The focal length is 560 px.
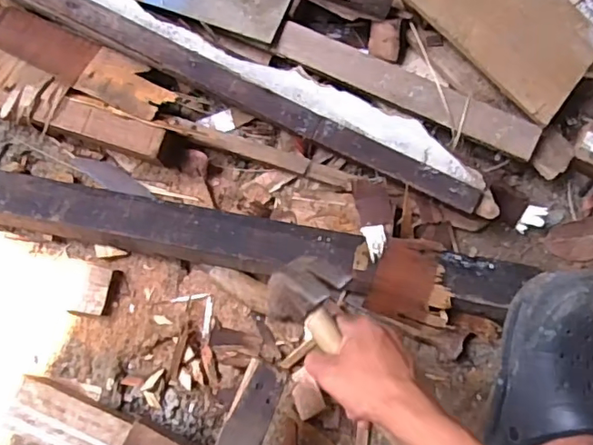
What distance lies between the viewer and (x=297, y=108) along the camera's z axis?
673mm

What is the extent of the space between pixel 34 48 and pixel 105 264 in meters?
0.30

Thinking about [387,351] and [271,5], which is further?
[271,5]

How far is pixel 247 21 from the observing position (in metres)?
0.71

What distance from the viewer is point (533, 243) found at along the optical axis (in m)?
0.72

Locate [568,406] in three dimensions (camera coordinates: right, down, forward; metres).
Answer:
(0.273, 0.184, 0.583)

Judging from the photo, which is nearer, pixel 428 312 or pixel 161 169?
pixel 428 312

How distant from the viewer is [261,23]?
2.337 feet

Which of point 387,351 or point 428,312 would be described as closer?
point 387,351

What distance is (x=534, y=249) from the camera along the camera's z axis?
72.4 cm

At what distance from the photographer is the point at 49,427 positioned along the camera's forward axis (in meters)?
0.65

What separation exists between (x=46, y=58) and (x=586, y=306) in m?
0.69

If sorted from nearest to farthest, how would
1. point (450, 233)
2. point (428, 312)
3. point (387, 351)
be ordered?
point (387, 351) → point (428, 312) → point (450, 233)

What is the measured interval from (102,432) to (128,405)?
0.195 feet

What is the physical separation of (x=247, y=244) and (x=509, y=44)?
1.338 ft

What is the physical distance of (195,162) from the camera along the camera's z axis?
2.451 ft

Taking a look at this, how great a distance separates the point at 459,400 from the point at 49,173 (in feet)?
2.00

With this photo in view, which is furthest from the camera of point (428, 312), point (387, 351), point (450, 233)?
point (450, 233)

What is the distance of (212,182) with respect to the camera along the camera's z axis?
763 mm

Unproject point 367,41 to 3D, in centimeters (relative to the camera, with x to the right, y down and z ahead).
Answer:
(9.6, -24.7, 75.7)

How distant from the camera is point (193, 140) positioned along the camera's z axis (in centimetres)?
71.6

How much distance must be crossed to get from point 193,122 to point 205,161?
2.27 inches

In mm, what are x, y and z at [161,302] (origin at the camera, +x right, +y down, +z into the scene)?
(-170, 100, 713)
